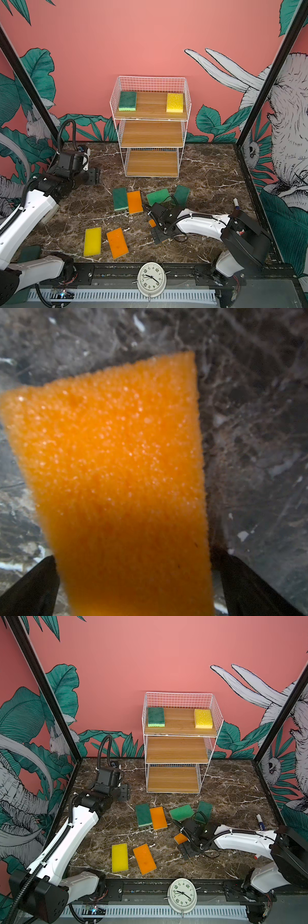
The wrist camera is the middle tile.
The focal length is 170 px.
Is the fingertip distance to the orange sponge located at <108, 468> shorter than 10 centimetres? Reply YES or NO.
YES
